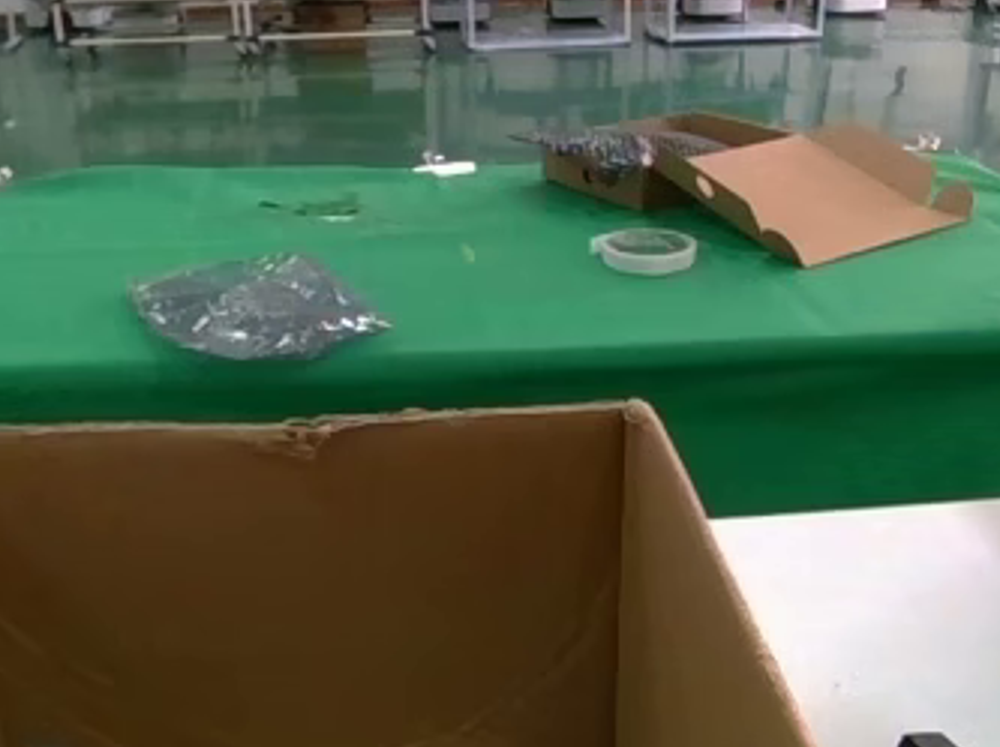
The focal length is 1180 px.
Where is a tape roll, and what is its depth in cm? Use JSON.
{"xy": [644, 250], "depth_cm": 108.4}
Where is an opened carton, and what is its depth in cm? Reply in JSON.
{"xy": [782, 184], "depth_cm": 115.7}
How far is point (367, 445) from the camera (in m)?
0.387
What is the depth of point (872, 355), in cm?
90.2
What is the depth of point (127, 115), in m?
5.238
